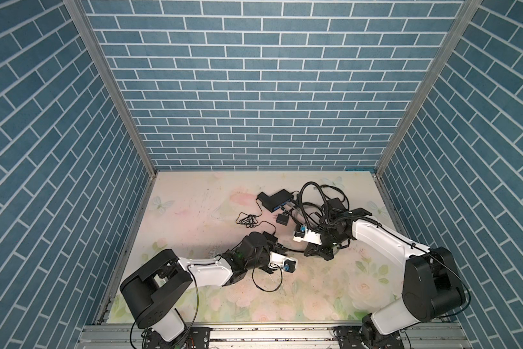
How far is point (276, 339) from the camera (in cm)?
76.5
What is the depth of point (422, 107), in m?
0.969
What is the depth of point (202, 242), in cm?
98.0
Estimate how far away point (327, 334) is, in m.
0.790
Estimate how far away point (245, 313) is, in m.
0.806
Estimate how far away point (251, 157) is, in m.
1.219
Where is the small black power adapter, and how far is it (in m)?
(282, 219), 1.037 m
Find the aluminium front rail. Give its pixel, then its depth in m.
(281, 341), 0.765 m
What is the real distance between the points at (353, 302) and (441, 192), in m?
0.506
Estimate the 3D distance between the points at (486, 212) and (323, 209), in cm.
45.6
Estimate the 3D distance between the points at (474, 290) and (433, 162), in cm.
44.7
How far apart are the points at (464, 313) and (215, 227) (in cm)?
92.6
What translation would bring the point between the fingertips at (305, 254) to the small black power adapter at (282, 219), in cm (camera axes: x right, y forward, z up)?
-6.1, 18.5, 10.5
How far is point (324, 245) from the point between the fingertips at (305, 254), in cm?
11.0
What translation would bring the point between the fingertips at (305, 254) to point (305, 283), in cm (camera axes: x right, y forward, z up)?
0.5, 2.5, -11.5
